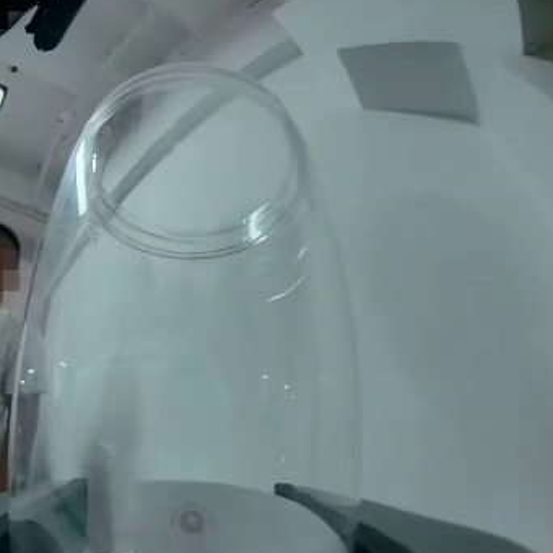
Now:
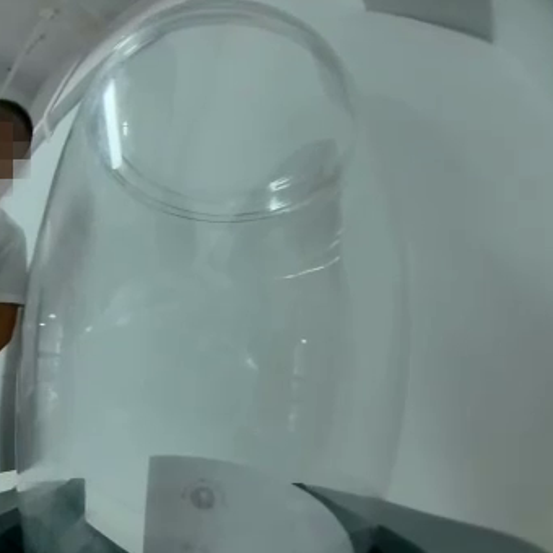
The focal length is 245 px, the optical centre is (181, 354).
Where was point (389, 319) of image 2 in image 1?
[403, 440]
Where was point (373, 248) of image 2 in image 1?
[390, 387]
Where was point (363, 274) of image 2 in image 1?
[383, 408]
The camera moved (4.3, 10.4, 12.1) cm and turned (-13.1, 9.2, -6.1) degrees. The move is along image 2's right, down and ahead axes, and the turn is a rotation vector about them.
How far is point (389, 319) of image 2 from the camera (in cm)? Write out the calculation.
Same point in image 1: (403, 440)
Lens distortion: too large to triangulate
Estimated depth ≈ 17.5 cm
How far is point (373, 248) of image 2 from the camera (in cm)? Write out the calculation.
Same point in image 1: (390, 387)
Lens distortion: too large to triangulate
Estimated depth ≈ 18.5 cm
